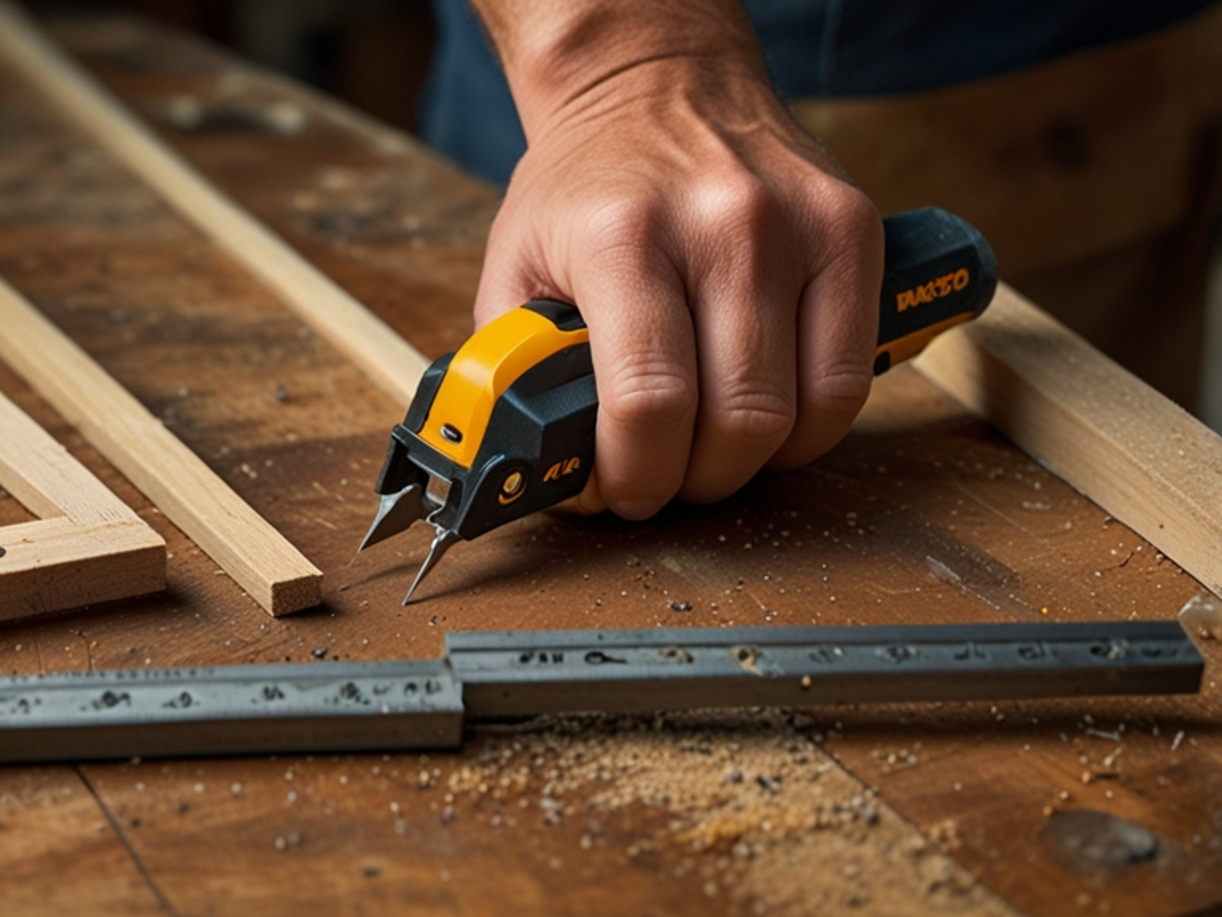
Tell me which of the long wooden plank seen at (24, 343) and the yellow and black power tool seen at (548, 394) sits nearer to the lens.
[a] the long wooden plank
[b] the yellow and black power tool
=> b
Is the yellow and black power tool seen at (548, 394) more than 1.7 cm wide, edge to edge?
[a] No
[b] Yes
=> b
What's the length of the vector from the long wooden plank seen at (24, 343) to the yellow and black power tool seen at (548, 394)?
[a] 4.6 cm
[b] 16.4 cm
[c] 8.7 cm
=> b
